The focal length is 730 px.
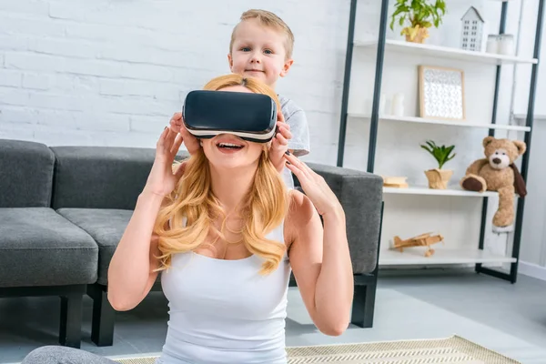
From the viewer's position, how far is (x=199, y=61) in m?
3.42

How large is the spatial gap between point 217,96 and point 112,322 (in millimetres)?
1451

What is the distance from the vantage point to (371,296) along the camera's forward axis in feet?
9.43

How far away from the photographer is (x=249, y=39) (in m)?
2.04

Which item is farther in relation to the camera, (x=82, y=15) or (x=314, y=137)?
(x=314, y=137)

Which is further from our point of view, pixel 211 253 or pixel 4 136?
pixel 4 136

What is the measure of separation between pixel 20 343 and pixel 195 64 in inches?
62.3

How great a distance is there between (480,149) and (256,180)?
3181mm

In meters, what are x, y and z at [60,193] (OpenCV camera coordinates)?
(-0.84, 0.04, 2.88)

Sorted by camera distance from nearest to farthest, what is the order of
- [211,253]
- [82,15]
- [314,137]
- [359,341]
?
[211,253]
[359,341]
[82,15]
[314,137]

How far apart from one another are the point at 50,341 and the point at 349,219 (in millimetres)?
1160

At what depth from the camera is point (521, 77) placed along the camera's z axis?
4328 millimetres

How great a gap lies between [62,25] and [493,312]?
7.53 feet

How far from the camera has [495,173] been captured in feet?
13.0

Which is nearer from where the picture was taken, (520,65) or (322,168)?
(322,168)

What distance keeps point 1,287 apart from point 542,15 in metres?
3.16

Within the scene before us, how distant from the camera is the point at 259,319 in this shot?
1.26 metres

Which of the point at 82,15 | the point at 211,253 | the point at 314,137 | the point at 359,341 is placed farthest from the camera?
the point at 314,137

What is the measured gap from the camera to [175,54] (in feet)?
11.1

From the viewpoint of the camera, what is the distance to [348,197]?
2.77m

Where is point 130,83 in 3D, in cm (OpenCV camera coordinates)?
(-64, -45, 329)

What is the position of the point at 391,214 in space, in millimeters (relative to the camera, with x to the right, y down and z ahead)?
(653, 178, 4008)

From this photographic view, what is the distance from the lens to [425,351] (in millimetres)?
2611
